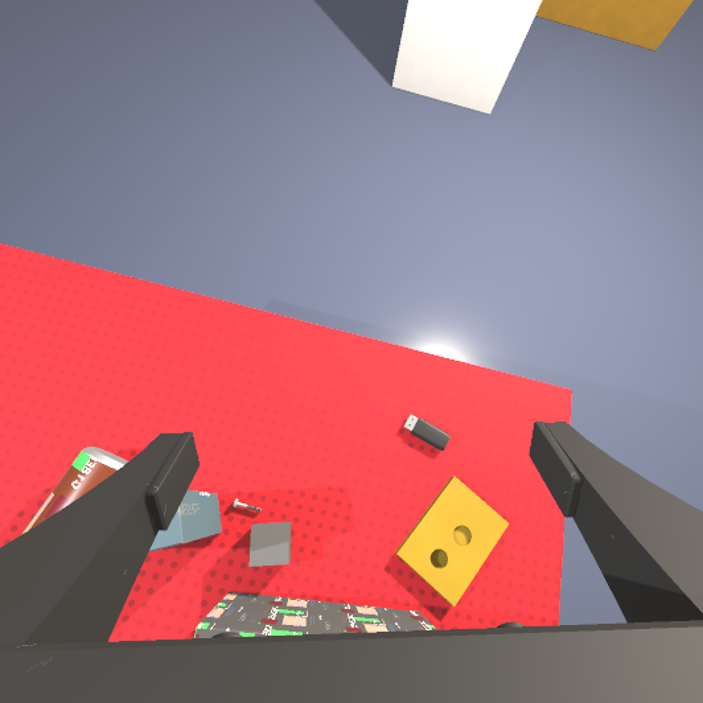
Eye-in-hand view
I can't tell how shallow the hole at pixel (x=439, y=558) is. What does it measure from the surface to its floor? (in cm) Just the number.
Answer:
0.9
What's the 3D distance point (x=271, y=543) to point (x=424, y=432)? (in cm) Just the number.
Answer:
16.5
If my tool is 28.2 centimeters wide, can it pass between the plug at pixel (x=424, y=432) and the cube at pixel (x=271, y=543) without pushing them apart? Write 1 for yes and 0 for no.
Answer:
0
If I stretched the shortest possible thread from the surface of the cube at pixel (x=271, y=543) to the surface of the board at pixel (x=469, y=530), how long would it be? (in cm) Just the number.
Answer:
9.0
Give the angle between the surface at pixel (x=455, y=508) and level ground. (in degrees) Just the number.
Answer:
0
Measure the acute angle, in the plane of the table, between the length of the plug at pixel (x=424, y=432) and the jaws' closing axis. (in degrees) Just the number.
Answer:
31
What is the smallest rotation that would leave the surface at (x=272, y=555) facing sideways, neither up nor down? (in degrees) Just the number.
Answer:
90
